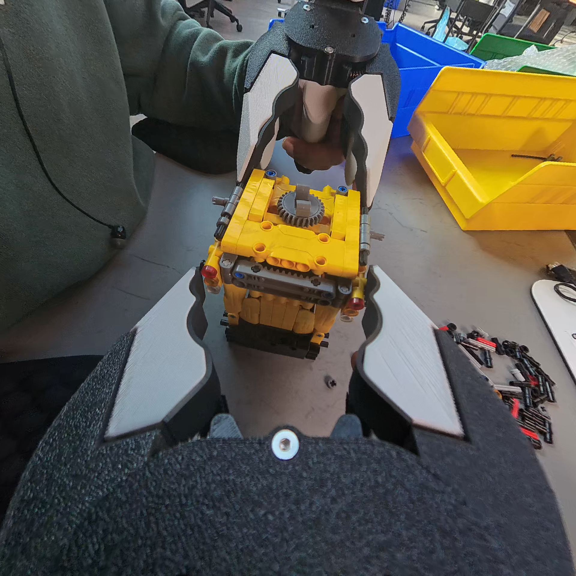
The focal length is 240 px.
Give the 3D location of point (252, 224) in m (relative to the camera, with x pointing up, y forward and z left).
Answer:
(0.034, 0.129, 0.019)

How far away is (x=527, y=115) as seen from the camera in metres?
0.382

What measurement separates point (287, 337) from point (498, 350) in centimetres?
19.9

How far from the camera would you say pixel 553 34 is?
236.7cm

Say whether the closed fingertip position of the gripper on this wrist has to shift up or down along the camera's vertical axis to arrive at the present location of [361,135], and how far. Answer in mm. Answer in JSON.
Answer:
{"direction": "up", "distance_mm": 86}

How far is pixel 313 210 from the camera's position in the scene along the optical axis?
137 mm

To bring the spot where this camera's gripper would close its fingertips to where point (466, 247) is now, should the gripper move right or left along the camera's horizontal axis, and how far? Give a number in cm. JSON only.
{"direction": "right", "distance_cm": 22.1}

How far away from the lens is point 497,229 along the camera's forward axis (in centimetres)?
31.7

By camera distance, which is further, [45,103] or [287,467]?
[45,103]

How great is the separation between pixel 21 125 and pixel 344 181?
1.047ft

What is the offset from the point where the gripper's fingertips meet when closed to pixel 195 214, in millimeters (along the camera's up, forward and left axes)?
(70, 124, 106)

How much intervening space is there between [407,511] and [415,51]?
0.679 m

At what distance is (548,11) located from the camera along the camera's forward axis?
2258 millimetres

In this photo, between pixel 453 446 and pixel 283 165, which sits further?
pixel 283 165

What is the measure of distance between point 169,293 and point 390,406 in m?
0.093

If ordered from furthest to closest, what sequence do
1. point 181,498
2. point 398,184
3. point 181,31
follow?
point 398,184 → point 181,31 → point 181,498

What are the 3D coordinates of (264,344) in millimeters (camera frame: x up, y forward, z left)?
(-44, 186, 18)

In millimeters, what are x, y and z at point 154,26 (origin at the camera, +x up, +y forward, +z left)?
(285, 264, 146)

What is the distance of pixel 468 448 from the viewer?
55 millimetres

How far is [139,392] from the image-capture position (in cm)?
6.6

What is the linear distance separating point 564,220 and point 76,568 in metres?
0.493

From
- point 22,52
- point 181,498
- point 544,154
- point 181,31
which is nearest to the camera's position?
point 181,498

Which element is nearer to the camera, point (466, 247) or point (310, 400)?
point (310, 400)

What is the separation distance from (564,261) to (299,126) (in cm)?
36.5

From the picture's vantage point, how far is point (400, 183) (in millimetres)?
357

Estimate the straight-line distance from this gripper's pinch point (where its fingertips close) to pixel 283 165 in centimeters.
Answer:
25.5

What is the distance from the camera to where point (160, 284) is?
223 millimetres
